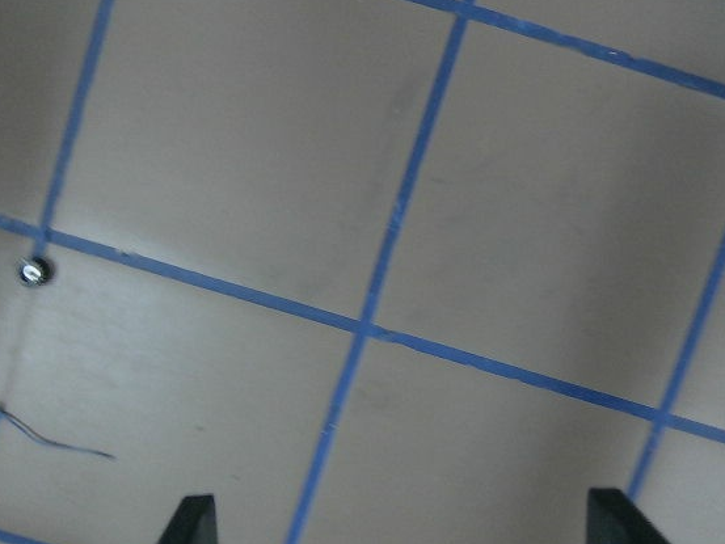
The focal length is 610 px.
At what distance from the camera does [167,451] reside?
0.461m

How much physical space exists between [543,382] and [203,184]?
0.292 metres

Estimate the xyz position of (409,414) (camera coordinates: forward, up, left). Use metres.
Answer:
(0.461, -0.109, -0.036)

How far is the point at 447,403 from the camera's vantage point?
461 millimetres

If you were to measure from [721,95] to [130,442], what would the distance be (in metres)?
0.506

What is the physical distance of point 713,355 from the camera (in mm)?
460

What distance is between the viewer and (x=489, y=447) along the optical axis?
46.4 centimetres

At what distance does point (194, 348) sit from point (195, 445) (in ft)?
0.248

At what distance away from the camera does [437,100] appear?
1.448ft

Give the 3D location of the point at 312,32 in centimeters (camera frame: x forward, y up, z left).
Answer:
(43.6, 17.0, 3.5)

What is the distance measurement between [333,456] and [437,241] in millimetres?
181

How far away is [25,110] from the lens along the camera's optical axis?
0.438 m

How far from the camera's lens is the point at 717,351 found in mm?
460

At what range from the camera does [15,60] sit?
0.435 metres

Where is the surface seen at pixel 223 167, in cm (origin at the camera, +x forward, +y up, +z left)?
(44.3, 7.6, 10.1)

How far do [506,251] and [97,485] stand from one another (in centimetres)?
35.9

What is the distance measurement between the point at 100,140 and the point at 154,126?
41mm

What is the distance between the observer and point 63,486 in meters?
0.462
